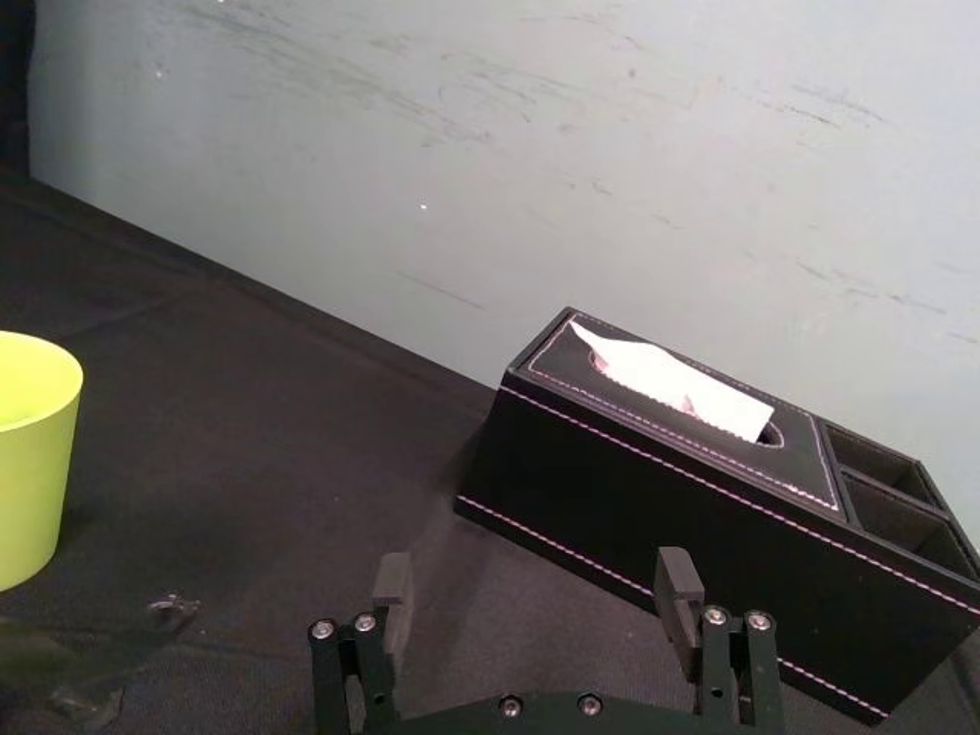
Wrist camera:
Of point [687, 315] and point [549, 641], point [549, 641] is lower.
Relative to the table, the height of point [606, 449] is 7.8 centimetres.
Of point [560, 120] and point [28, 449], point [560, 120] is higher.
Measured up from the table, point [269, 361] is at 0.0 centimetres.
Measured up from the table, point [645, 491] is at 6.7 centimetres.
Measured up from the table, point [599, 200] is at 12.0 centimetres.
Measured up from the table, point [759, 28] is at 31.4 centimetres.
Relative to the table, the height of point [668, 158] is 18.4 centimetres.
